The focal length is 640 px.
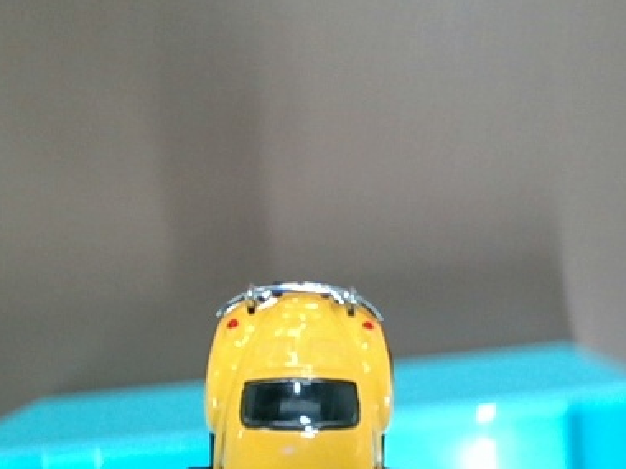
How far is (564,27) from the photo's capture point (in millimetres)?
317

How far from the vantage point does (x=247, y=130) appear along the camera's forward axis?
1.075 feet

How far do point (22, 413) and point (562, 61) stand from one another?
0.332 m

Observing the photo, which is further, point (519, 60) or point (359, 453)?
point (519, 60)

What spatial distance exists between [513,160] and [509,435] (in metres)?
0.149

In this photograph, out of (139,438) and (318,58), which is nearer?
(139,438)

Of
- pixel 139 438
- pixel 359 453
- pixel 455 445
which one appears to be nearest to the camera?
pixel 359 453

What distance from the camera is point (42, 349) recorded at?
1.120ft

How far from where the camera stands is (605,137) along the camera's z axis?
32.1 centimetres

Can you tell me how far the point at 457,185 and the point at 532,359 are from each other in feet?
0.325

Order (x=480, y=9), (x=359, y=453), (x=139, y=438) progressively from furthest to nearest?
(x=480, y=9), (x=139, y=438), (x=359, y=453)

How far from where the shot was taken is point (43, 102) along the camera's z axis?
1.085 feet

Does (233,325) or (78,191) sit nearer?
(233,325)

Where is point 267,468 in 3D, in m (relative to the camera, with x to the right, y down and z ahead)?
(-0.010, 0.052, 0.139)

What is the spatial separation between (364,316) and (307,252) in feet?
0.573

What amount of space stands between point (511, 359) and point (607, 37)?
0.170m

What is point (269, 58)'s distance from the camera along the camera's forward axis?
324mm

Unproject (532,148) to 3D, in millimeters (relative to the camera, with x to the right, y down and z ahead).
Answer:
(112, -43, 323)

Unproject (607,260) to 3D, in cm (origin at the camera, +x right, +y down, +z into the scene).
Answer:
(15.4, 1.4, 32.6)

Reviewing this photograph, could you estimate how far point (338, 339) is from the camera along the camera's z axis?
14.9cm

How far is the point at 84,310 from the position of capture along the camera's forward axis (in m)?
0.339

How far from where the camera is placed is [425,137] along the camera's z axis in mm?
324

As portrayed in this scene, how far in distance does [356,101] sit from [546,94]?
0.095 meters
